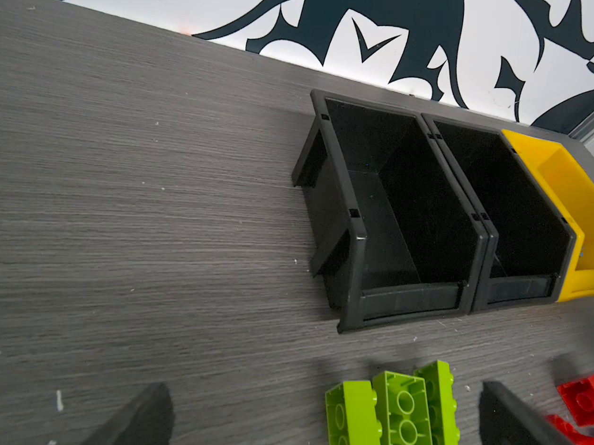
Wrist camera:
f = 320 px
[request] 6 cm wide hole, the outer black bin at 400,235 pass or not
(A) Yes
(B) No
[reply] B
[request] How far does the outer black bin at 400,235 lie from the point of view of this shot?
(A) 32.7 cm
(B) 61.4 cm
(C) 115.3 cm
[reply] A
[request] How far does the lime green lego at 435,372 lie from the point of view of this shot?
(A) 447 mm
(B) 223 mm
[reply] B
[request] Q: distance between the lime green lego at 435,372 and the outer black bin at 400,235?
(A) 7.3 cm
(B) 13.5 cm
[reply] B
